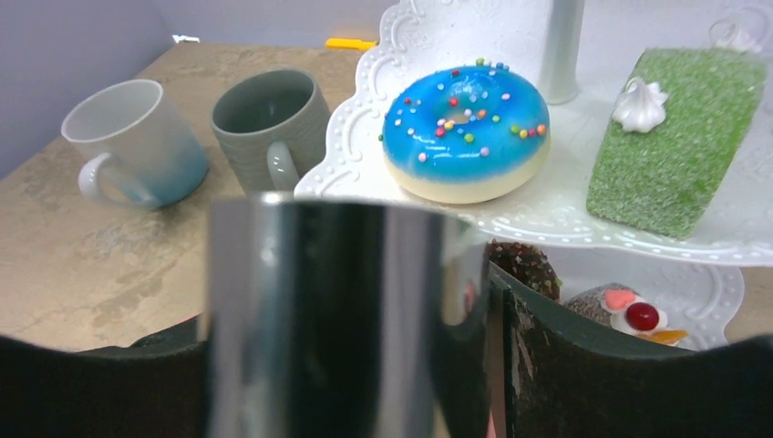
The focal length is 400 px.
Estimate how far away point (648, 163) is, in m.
0.117
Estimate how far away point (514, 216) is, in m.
0.147
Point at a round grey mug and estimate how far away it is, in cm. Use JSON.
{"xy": [272, 111], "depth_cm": 36.5}
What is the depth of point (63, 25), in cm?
52.4
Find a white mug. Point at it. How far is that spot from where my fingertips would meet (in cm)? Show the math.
Where the fingertips would meet: pixel (389, 266), depth ≈ 15.0 cm
White mug: pixel (117, 148), depth ≈ 31.6 cm
Forward = object depth - fingertip depth = 31.6 - 15.0 = 16.6 cm
Right of the fingertips ≈ -22.1 cm
Down from the fingertips ≈ -7.8 cm
Straight-line distance = sqrt(forward^2 + right^2 + down^2) = sqrt(16.6^2 + (-22.1)^2 + (-7.8)^2) = 28.7 cm
